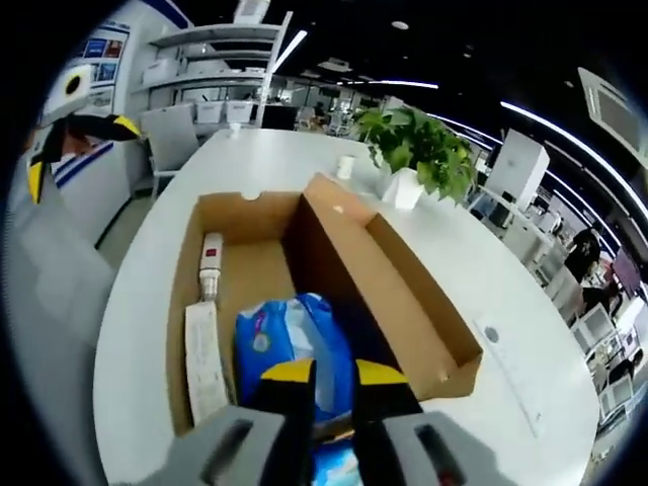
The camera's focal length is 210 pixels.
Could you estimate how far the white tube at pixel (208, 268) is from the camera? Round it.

Roughly 22 centimeters.

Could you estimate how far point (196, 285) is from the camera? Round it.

Roughly 21 centimeters.

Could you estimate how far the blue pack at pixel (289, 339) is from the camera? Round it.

Roughly 16 centimeters.

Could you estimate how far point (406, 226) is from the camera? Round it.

Roughly 52 centimeters.

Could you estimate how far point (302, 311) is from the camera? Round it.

Roughly 18 centimeters.

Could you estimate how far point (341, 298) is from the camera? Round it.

Roughly 20 centimeters.

